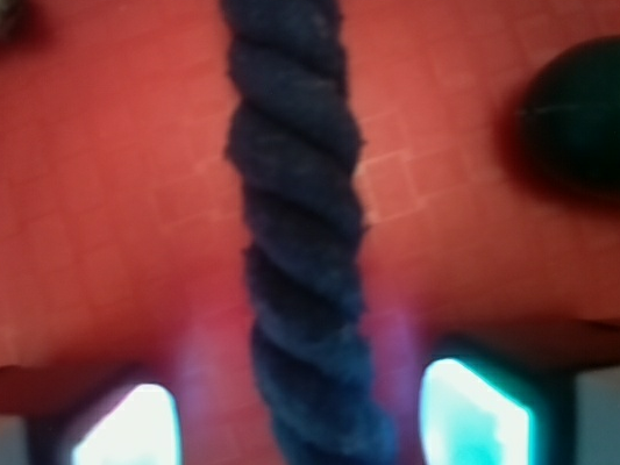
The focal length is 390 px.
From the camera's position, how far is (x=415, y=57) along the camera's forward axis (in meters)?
0.094

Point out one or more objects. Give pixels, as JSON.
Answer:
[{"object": "rope", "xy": [296, 213]}]

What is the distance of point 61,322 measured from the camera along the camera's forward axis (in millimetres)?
96

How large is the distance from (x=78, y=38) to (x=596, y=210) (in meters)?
0.141

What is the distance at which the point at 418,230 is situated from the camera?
0.095m

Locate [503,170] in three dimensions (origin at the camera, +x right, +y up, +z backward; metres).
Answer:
(0.048, 0.016, -0.095)

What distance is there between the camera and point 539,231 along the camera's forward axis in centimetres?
9.6

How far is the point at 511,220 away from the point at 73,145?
0.370 ft

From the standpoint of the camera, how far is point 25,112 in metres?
0.094

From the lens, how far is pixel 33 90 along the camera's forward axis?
0.308ft

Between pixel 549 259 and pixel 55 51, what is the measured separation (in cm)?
13.9

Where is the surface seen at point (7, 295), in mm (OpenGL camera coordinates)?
(-80, -17, -95)

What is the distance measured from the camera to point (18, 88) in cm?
9.4

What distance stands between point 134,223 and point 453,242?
80 mm

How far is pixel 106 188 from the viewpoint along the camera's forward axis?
95mm
